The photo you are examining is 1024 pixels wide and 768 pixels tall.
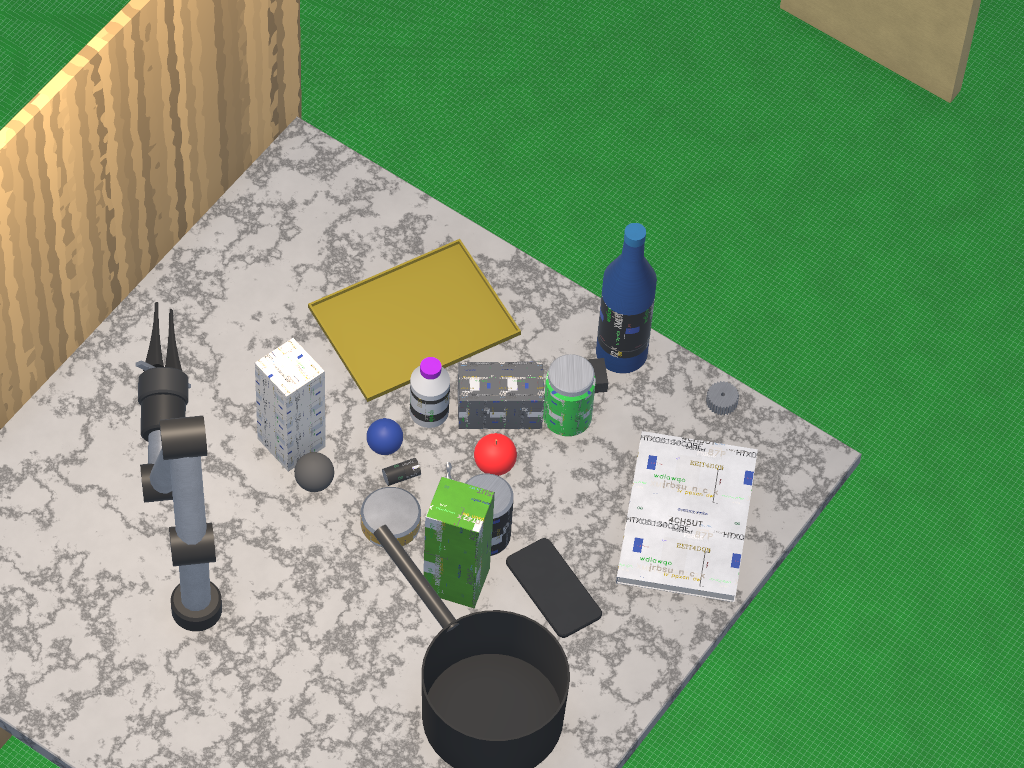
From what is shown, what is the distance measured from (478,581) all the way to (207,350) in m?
0.572

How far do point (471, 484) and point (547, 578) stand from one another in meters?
0.174

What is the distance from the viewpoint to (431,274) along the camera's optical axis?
5447mm

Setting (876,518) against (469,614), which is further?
(876,518)

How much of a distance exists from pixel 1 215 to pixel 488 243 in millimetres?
858

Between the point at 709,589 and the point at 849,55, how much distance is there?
1865 millimetres

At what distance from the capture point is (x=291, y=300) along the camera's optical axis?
5.416 meters

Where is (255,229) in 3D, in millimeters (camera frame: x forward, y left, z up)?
(5483, 381, 229)

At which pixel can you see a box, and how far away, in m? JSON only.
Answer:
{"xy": [458, 541], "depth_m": 5.006}

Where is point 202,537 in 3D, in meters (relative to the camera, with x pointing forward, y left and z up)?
(4.949, 0.414, -0.206)

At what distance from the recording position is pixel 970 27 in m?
6.539

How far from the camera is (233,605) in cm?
513.1

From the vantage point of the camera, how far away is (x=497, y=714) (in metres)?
5.048

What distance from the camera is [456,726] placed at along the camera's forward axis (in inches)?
198.25

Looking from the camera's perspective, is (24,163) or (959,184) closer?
(24,163)

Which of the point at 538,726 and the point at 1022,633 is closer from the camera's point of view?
the point at 538,726

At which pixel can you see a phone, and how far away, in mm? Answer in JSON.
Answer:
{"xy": [554, 587], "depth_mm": 5157}

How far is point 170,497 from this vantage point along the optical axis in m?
5.127

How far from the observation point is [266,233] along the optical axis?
548.0 centimetres
